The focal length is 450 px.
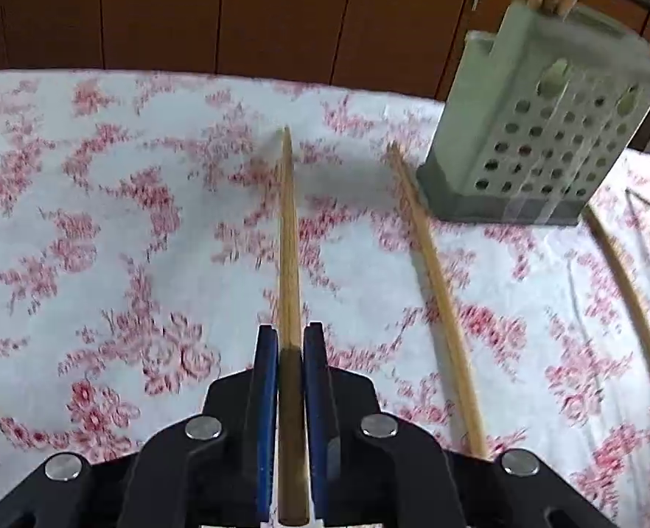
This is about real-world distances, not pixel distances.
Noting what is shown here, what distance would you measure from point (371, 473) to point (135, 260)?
17.1cm

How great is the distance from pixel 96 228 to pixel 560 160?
10.69 inches

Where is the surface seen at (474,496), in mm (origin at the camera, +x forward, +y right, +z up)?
(72, 28, -42)

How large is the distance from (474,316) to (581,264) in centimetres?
10.9

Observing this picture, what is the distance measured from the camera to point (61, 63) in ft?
3.920

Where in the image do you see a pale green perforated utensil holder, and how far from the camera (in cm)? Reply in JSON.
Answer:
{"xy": [536, 129], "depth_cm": 22.8}

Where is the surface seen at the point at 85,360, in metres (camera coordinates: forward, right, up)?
(0.169, -0.099, -0.042)

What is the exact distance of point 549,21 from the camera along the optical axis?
171mm

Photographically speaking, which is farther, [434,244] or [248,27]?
[248,27]

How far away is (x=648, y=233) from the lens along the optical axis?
0.323 metres

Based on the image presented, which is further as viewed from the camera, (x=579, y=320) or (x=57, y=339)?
(x=579, y=320)

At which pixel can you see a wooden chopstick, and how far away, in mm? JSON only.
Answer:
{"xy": [288, 232], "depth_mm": 232}

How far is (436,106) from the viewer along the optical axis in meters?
0.371

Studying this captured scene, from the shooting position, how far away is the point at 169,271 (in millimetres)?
210

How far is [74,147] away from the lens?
0.830 feet

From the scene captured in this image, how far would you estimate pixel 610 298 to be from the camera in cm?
25.7

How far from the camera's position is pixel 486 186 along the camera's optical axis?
10.25 inches

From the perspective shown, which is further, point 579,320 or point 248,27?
point 248,27

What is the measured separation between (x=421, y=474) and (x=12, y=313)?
189 millimetres
